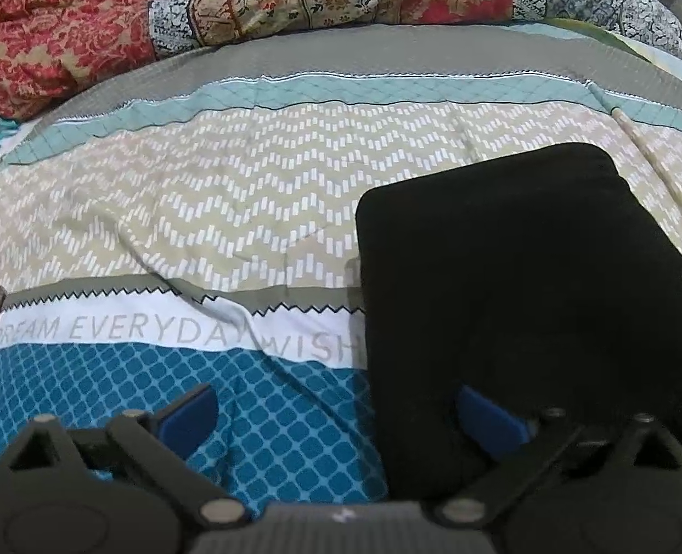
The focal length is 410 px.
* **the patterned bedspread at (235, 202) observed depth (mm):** 313
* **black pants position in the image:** (525, 290)
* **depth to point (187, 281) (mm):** 255
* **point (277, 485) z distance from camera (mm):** 171
